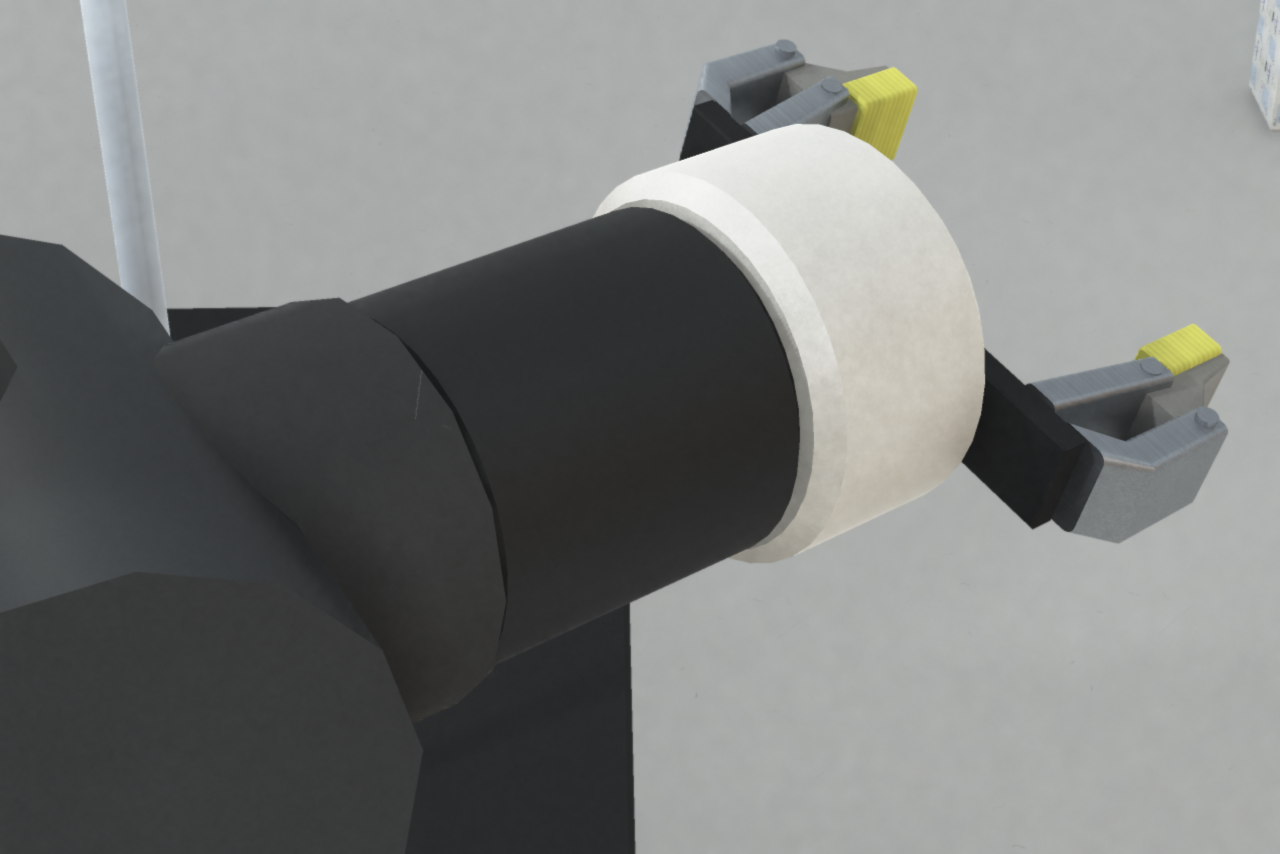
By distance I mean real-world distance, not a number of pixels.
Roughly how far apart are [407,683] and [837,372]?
0.097 metres

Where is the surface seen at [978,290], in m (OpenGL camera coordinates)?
(0.296, 0.119, -2.192)

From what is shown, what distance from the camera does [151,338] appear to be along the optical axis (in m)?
0.415

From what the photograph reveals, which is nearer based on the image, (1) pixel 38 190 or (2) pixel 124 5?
(2) pixel 124 5

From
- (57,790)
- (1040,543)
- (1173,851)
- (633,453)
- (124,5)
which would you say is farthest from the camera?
(1040,543)

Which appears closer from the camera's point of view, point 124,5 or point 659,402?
point 659,402

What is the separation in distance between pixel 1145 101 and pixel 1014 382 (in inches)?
82.02

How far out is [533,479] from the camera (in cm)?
41.1

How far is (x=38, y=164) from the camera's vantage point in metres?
2.396

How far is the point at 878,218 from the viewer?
1.502 ft

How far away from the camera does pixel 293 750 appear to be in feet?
1.183

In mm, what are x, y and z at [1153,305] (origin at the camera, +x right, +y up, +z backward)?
(444, 105, -2169)

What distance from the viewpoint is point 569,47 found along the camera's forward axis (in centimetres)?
259.9

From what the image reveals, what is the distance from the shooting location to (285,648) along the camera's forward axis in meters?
0.350

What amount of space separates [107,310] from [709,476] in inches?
4.17

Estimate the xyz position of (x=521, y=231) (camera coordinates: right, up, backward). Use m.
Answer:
(-0.108, 0.178, -2.283)

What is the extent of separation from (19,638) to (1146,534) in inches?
64.42

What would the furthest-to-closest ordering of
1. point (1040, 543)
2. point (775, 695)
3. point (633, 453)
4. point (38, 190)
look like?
point (38, 190) → point (1040, 543) → point (775, 695) → point (633, 453)

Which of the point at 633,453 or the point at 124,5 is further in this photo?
the point at 124,5

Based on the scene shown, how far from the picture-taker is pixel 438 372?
41.0 cm

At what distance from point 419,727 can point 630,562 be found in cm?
34.6

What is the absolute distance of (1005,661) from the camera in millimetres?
1774

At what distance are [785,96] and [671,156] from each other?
1.872m
